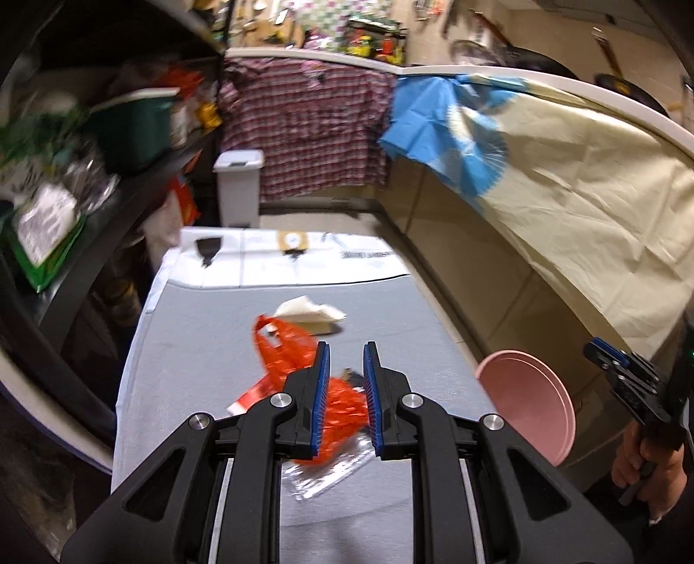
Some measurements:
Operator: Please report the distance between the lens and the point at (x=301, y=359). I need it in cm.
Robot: Maybe 22.1 centimetres.
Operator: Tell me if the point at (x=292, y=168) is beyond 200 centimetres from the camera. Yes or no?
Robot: No.
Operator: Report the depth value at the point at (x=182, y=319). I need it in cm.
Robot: Somewhere near 32.2 centimetres.
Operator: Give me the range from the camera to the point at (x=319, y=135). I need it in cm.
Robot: Around 108.1 centimetres.
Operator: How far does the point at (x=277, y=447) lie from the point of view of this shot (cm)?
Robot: About 6.3 centimetres from the camera.
